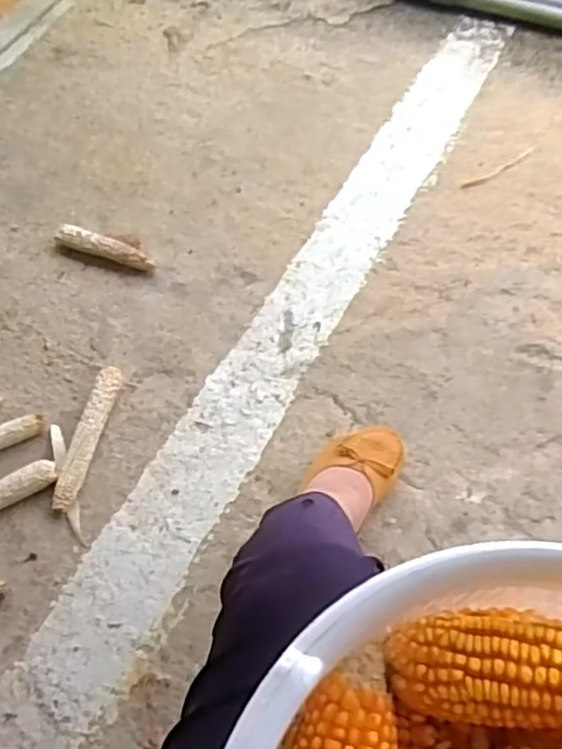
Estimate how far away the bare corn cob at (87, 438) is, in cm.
87.5
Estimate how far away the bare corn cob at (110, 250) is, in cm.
104.3
